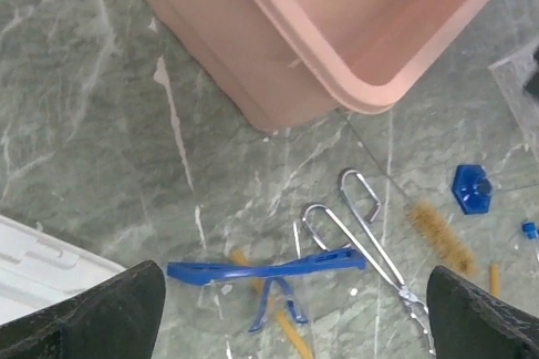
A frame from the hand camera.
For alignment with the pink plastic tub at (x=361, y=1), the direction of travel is right.
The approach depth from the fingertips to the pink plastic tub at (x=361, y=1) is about 36 centimeters.
